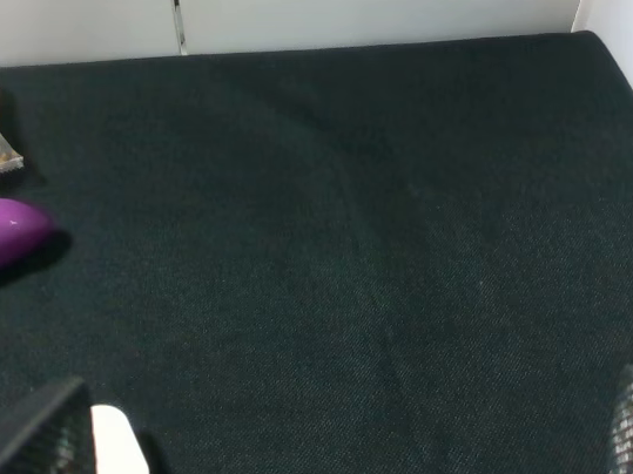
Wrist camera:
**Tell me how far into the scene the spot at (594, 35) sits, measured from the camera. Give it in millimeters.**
Roughly 698 mm from the viewpoint.

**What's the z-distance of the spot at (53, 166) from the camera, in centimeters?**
The spot at (53, 166) sits about 55.8 cm away.

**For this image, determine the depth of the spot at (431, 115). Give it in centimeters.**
60.9 cm from the camera.

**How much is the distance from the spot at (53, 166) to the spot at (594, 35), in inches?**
Roughly 20.2 in.

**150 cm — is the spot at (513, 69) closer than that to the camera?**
Yep

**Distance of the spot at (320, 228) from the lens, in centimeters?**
It's roughly 51.9 cm from the lens.

